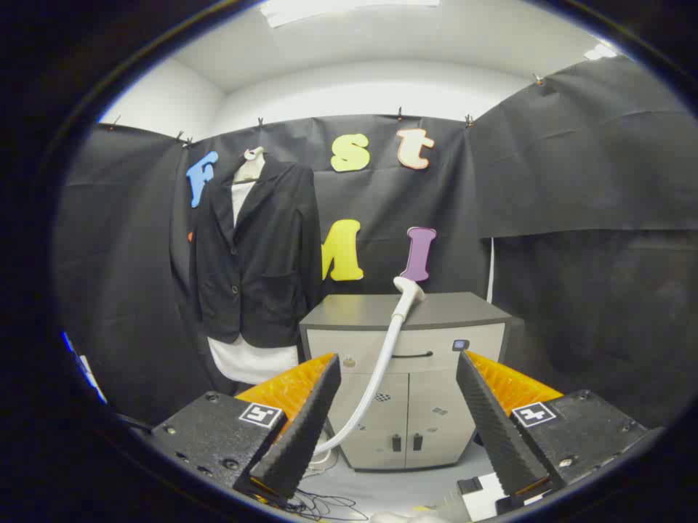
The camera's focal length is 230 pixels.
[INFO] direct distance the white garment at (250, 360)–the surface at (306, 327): 28.6 centimeters
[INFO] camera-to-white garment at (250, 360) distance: 63.1 centimeters
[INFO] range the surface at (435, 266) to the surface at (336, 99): 127.0 centimeters
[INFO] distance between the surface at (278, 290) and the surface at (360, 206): 64.2 centimeters
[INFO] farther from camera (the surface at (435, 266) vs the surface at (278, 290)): The surface at (435, 266)
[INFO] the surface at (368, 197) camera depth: 107.9 centimeters
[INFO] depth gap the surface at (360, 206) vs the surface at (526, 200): 44.1 centimeters
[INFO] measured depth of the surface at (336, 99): 107.6 centimeters
